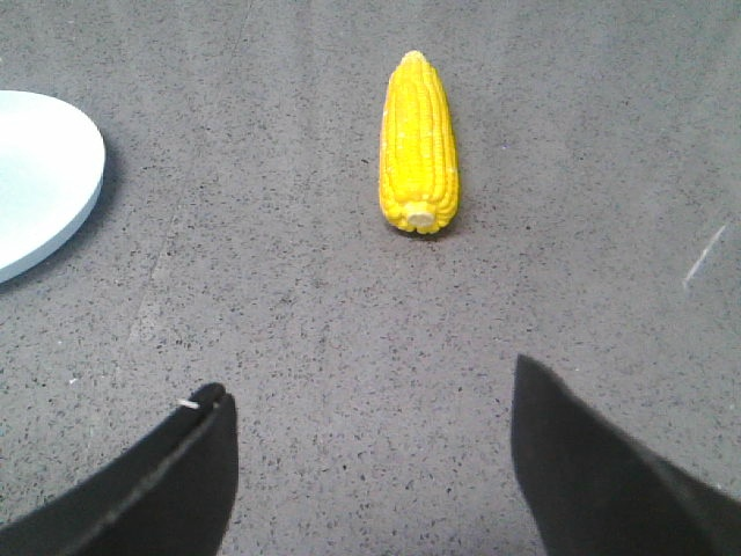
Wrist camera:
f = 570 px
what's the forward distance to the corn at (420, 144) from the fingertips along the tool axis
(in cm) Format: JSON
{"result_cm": 27}
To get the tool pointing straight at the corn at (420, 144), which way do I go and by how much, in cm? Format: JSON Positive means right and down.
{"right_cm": 3, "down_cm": -1}
